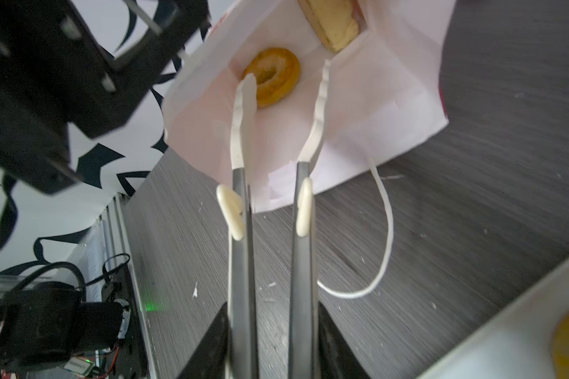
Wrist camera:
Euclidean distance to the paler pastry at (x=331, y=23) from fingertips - 31.9 cm
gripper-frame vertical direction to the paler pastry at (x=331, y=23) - up
